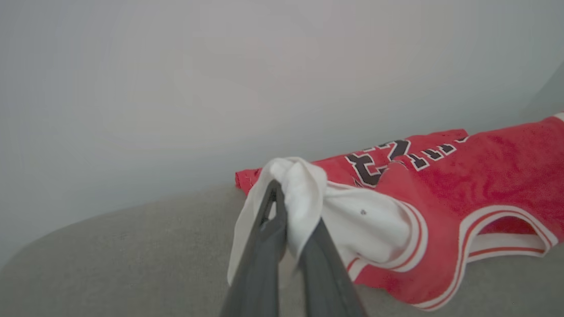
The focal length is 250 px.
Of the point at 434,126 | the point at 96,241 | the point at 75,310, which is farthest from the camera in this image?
the point at 434,126

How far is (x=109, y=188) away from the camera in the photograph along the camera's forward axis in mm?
426

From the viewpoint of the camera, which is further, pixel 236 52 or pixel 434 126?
pixel 434 126

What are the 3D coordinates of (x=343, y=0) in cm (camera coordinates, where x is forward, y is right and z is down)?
(27.9, 7.1, -18.6)

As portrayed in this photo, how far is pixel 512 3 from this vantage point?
0.309m

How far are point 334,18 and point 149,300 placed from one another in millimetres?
376

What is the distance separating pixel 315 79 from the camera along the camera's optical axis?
345 millimetres

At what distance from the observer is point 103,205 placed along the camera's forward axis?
45.5 centimetres

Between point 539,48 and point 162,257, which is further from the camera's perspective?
point 539,48

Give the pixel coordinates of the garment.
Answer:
(499,175)

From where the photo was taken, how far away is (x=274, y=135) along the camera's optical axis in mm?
404

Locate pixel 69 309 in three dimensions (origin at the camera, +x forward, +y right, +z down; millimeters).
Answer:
(265, -228, 162)

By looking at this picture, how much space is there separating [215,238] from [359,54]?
301 millimetres

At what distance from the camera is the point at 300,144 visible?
429 mm

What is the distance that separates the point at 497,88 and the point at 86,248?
0.682 m

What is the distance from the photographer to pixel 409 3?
299 mm

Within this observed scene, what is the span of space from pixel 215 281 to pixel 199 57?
25.5 centimetres

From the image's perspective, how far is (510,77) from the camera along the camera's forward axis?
0.403 meters
